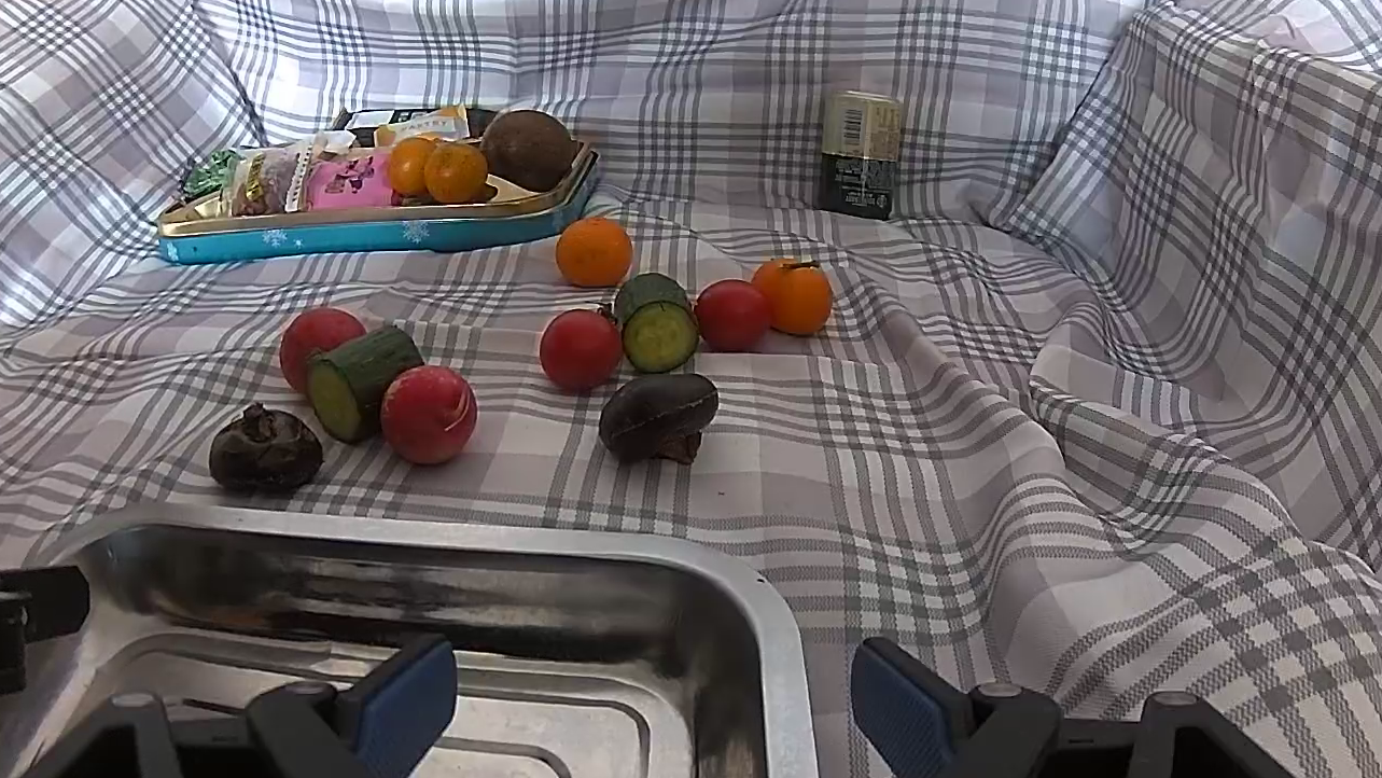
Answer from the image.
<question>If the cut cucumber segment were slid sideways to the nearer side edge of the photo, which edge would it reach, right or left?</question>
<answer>left</answer>
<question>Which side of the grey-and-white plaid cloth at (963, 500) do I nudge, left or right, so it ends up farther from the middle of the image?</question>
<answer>left</answer>
